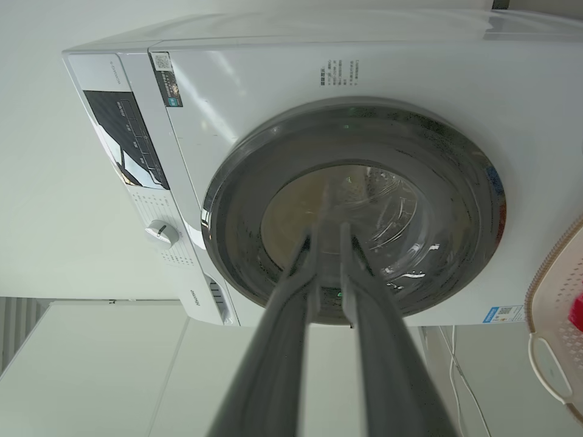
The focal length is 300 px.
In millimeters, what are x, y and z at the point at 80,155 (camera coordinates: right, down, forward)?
(-829, -248, 1261)

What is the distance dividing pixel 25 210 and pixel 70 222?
20.0 centimetres

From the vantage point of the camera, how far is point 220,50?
0.36m

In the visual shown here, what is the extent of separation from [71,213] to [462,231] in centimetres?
164.7

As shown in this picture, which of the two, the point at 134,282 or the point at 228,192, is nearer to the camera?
the point at 228,192

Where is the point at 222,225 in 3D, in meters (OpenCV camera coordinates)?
(-0.108, 0.011, 0.485)

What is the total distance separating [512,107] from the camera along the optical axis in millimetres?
359

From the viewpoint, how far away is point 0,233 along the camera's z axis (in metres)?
1.53

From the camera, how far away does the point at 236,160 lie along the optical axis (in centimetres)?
39.3

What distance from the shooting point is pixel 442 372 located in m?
1.27

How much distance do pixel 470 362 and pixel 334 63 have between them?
3.822 feet

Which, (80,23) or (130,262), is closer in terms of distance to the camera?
(80,23)

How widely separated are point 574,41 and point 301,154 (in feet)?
1.19

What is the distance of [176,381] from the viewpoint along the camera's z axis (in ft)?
4.67

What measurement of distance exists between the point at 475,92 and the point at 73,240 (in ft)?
6.03

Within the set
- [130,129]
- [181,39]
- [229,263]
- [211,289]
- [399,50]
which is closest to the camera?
[399,50]

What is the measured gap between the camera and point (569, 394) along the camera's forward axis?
405mm

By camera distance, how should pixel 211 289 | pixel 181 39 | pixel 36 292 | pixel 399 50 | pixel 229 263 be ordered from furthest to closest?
1. pixel 36 292
2. pixel 211 289
3. pixel 229 263
4. pixel 181 39
5. pixel 399 50

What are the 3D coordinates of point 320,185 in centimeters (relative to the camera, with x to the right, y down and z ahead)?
(4.4, -5.2, 46.6)

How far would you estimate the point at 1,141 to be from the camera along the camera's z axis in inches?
48.78

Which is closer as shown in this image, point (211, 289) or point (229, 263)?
point (229, 263)

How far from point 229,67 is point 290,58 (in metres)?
0.07

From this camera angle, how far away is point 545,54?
0.32 m
